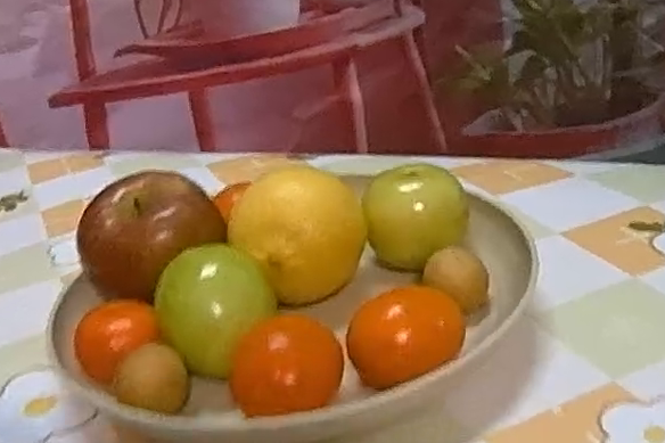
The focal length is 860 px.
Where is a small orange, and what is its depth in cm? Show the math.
Location: (405, 330)
Endpoints: (350, 357), (459, 308)
Span in the image = √((459 - 350)² + (357 - 308)²) = 120 px
True span ≈ 4.1 cm
Distance = focal length · true span / span in the image = 860 · 4.1 / 120 = 29.4 cm
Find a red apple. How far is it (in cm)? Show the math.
Location: (139, 223)
Endpoints: (88, 275), (199, 187)
Span in the image = √((199 - 88)² + (275 - 187)²) = 142 px
True span ≈ 5.9 cm
Distance = focal length · true span / span in the image = 860 · 5.9 / 142 = 35.7 cm
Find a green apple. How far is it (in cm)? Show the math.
Location: (215, 295)
Endpoints: (175, 351), (245, 255)
Span in the image = √((245 - 175)² + (351 - 255)²) = 119 px
True span ≈ 4.3 cm
Distance = focal length · true span / span in the image = 860 · 4.3 / 119 = 31.1 cm
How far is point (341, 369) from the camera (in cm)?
28.7
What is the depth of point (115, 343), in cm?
31.9
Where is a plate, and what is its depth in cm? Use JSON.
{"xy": [208, 424], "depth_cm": 26.3}
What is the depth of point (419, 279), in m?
0.36
